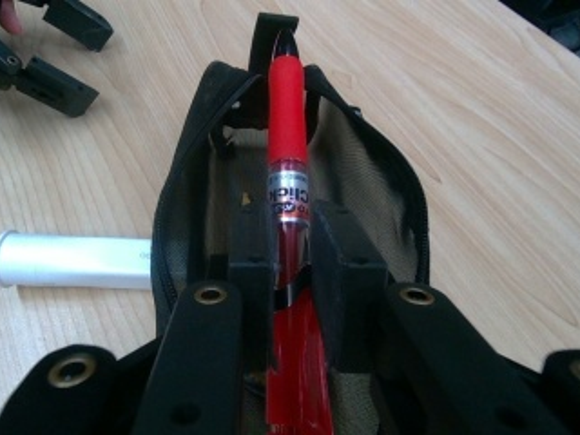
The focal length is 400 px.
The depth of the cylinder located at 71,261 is 17 centimeters.
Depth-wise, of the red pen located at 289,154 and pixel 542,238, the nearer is the red pen located at 289,154.
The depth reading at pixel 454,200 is 24 centimeters.
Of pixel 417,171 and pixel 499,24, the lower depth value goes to pixel 417,171.
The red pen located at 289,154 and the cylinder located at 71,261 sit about 11 centimeters from each other.
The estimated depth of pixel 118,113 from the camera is 24 centimeters.
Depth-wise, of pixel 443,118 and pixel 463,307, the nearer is pixel 463,307.
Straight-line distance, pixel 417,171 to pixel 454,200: 3 centimeters.
